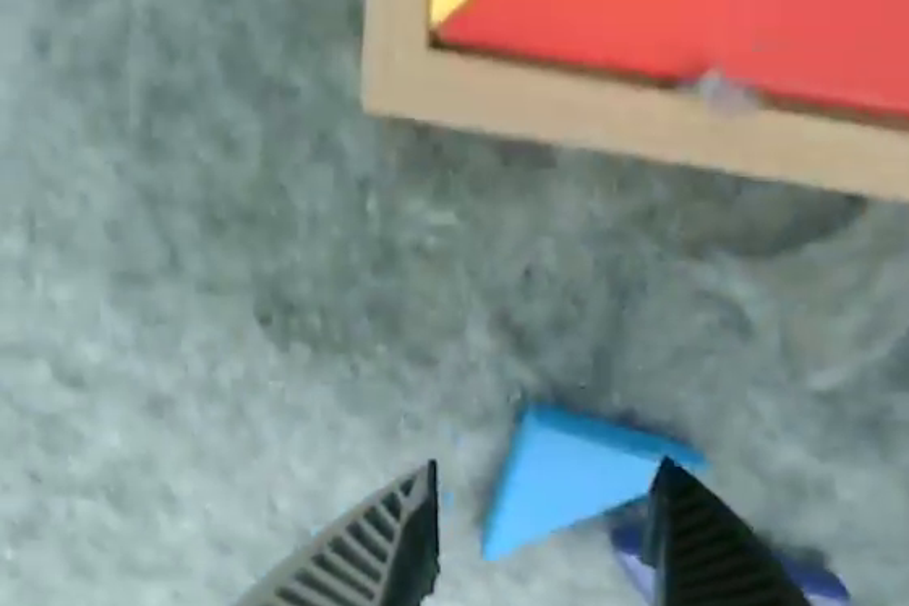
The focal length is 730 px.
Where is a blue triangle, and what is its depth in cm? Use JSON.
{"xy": [574, 465], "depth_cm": 14.0}
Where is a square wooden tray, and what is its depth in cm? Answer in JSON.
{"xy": [904, 161], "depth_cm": 10.7}
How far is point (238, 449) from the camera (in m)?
0.152
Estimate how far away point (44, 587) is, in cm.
17.1
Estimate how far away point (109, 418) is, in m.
0.151
